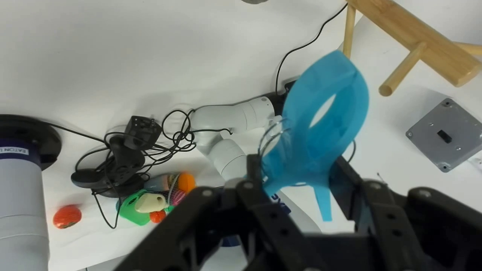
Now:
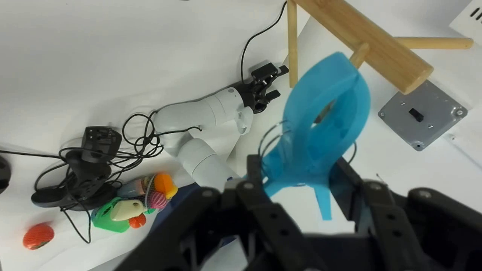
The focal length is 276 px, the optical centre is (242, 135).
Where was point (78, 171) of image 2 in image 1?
[118, 155]
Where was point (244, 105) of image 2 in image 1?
[275, 114]
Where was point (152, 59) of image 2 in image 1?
[201, 60]
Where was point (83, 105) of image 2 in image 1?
[134, 95]
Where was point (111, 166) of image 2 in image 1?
[146, 157]
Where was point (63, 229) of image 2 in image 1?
[90, 214]
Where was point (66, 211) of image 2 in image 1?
[96, 196]
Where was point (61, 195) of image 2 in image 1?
[97, 177]
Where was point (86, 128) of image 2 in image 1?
[132, 116]
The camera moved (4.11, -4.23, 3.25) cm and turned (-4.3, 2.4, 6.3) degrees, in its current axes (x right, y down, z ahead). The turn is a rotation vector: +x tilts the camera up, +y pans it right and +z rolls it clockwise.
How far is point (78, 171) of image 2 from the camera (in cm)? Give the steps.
Match in image 1: (118, 155)
Lens distortion: small
With the camera's turn undone = (118, 155) rotated by (4.3, -2.4, -6.3) degrees = (106, 149)
Shift in x = 106 - 78 = 28 px
Pixels from centre = 106 - 242 = -136 px
Depth = (focal length * move right - pixels from centre * move ahead) / shift = (276 * 4.11 - (-136) * 3.25) / 28 = (1134.36 - (-442)) / 28 = 1576.36 / 28 = 56.3 cm
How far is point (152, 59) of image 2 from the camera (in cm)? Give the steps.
Match in image 1: (201, 60)
Lens distortion: small
With the camera's turn undone = (201, 60) rotated by (4.3, -2.4, -6.3) degrees = (179, 42)
Shift in x = 179 - 152 = 27 px
Pixels from centre = 179 - 242 = -63 px
Depth = (focal length * move right - pixels from centre * move ahead) / shift = (276 * 4.11 - (-63) * 3.25) / 27 = (1134.36 - (-204.75)) / 27 = 1339.11 / 27 = 49.6 cm
